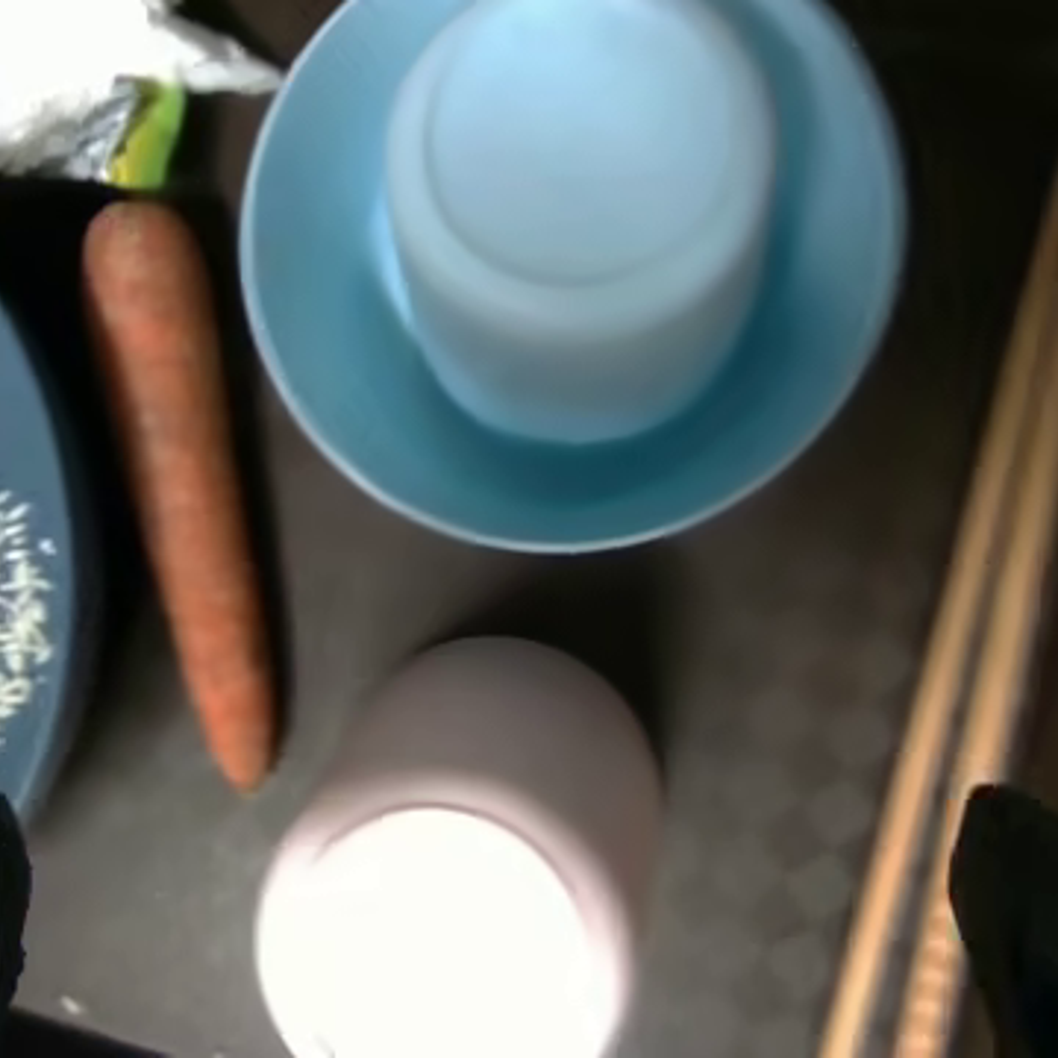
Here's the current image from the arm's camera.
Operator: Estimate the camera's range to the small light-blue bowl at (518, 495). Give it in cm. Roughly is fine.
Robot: 20 cm
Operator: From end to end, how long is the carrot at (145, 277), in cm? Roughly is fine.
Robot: 13 cm
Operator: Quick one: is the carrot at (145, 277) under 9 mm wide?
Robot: No
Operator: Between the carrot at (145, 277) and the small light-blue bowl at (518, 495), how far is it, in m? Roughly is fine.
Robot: 0.09 m
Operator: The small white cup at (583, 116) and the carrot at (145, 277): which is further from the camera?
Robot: The carrot
